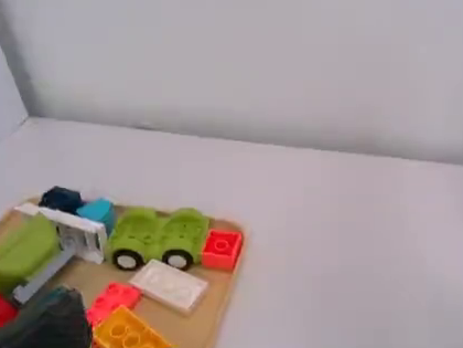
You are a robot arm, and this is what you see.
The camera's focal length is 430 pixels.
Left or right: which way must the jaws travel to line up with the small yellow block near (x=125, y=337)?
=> left
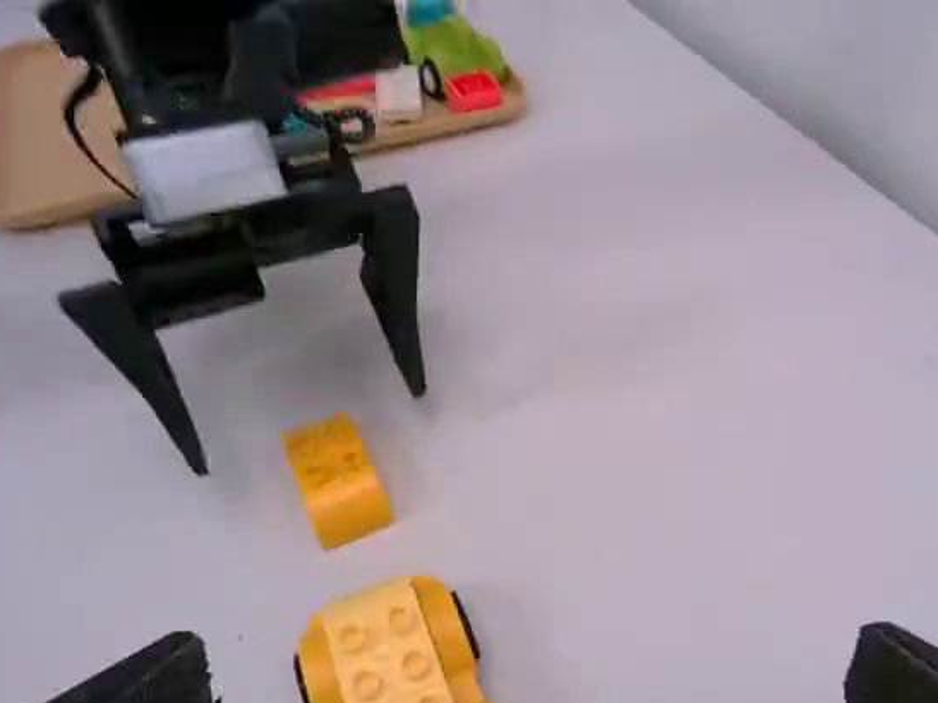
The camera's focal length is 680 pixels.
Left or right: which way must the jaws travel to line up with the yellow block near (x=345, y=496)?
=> left
